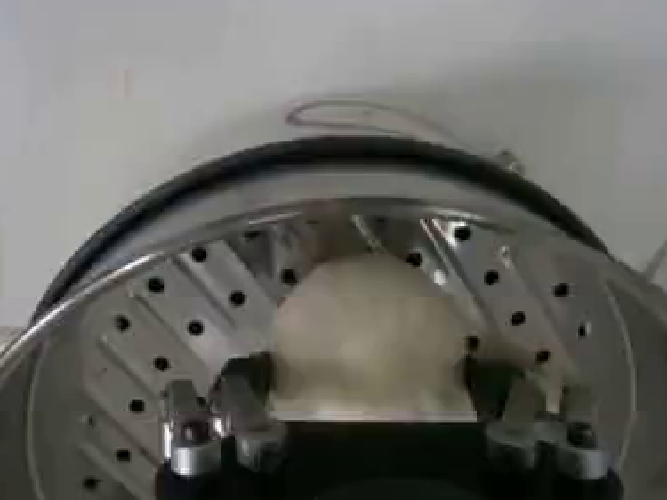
Along the viewing direction, how far away is the point at <175, 24>, in cm? 34.1 cm
So how far is the point at <132, 104> from the point at <50, 178>, in cm? 7.2 cm
Guess how far the point at <525, 155> is from the lens. I need it in cm. 39.6 cm
Quick check: how far is the point at <554, 150> from the point at <470, 123>, in cm? 6.3 cm
Depth reading at the point at <13, 233>, in cm? 38.0 cm
